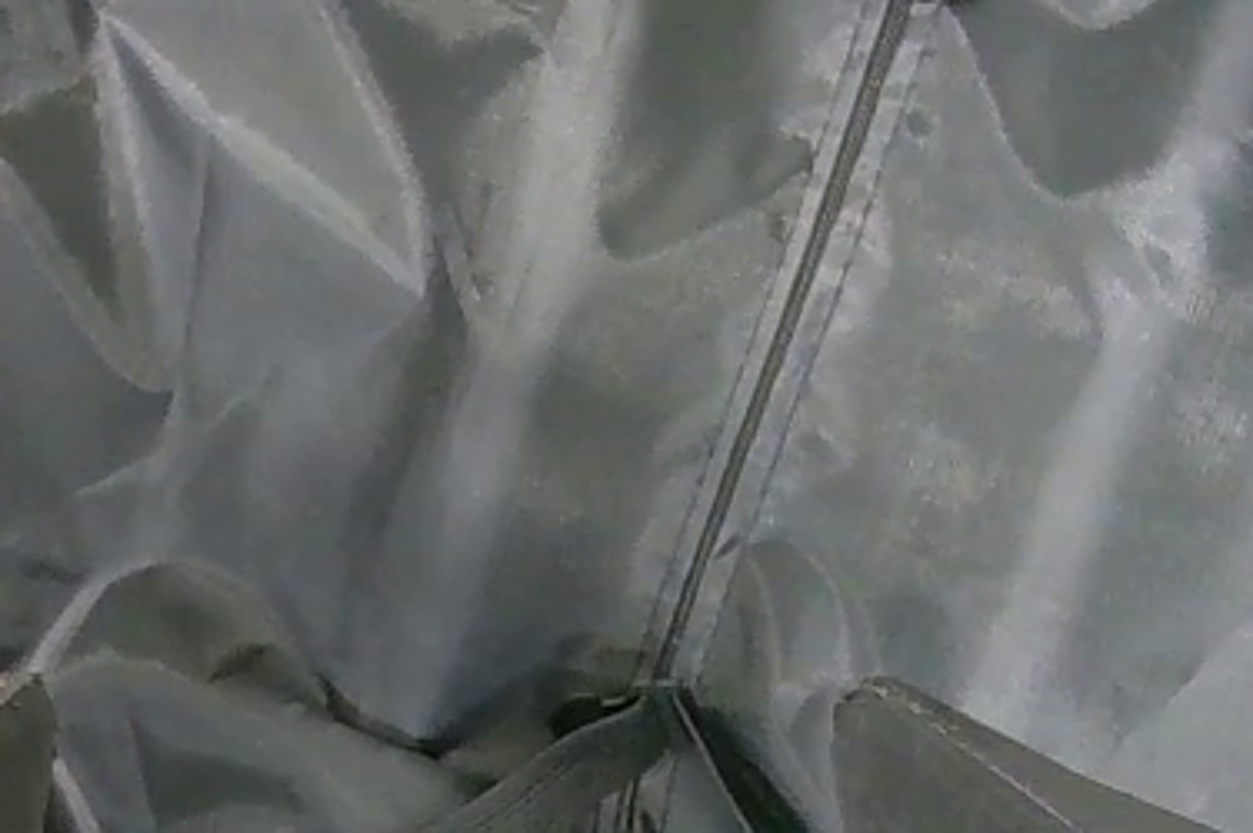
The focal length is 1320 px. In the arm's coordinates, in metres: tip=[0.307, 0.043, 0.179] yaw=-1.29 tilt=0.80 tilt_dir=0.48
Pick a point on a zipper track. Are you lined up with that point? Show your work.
Zipper track: pixel (851, 158)
Going straight down, the gripper lands at: (596, 548)
Gap right in the image: about 0.061 m
Gap up in the image: about 0.095 m
Image right, in the arm's axes = (cos(yaw), sin(yaw)) = (cos(-1.29), sin(-1.29)) = (0.277, -0.961)
Image up, in the arm's axes = (-sin(yaw), cos(yaw)) = (0.961, 0.277)
Move = gap right * image right + gap up * image up = 0.061 * (0.277, -0.961) + 0.095 * (0.961, 0.277) = (0.108, -0.032) m
Goal = tip + move = (0.307, 0.043) + (0.108, -0.032) = (0.415, 0.011) m
Distance to move = sqrt(0.108^2 + (-0.032)^2) = 0.113 m
Lined up (within 0.02 m)? 0.113 >= 0.02, so no
